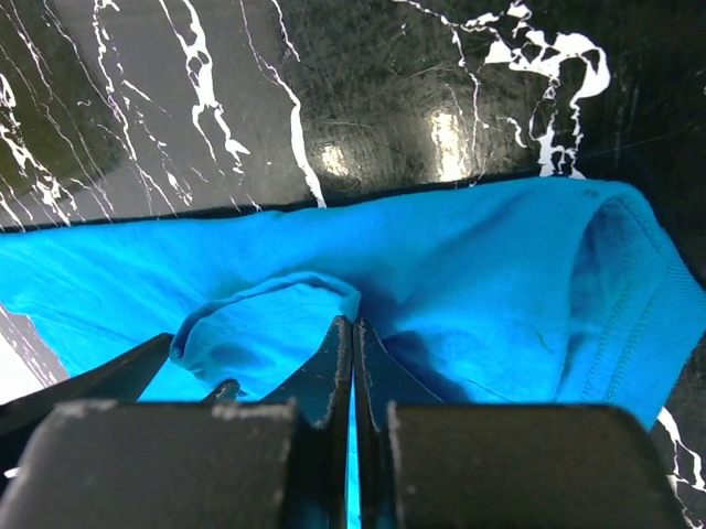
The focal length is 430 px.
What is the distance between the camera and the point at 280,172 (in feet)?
0.588

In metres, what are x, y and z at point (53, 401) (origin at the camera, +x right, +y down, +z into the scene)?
(-0.140, 0.061, 0.196)

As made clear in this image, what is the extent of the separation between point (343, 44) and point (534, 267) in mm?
92

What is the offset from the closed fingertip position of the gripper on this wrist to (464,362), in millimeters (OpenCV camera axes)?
(42, 15, 13)

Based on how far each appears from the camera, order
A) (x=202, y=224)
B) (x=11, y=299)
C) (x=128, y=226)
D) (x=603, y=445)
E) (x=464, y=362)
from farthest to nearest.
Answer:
(x=11, y=299)
(x=128, y=226)
(x=202, y=224)
(x=464, y=362)
(x=603, y=445)

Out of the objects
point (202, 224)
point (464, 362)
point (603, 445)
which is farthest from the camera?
point (202, 224)

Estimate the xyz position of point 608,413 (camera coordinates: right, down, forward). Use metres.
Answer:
(0.020, 0.011, 0.034)

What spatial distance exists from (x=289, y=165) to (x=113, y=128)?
12.0 cm

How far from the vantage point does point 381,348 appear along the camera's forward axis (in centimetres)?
11.2

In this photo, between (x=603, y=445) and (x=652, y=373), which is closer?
(x=603, y=445)

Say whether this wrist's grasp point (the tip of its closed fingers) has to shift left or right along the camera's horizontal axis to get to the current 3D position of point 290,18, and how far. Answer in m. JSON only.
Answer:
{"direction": "left", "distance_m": 0.020}

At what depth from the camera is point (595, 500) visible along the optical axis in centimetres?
3.0

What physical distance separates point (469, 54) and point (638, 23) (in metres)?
0.039

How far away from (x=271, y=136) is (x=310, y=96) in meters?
0.027

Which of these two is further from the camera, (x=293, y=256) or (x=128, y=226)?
(x=128, y=226)

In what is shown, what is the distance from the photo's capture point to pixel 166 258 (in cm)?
25.0

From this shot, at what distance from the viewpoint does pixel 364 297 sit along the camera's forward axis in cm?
17.4

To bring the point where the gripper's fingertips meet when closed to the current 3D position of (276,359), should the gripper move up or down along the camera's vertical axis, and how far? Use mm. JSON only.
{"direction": "down", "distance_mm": 29}

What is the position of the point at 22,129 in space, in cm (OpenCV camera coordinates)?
(-22.3, -9.3, 28.5)

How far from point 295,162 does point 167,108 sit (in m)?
0.074

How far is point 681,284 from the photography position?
0.375 ft

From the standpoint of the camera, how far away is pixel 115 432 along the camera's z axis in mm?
33

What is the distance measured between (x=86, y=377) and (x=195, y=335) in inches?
2.15

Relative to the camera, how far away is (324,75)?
0.477ft

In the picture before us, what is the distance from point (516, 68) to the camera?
4.49 inches

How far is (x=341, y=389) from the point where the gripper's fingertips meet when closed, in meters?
0.064

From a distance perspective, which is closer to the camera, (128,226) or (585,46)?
(585,46)
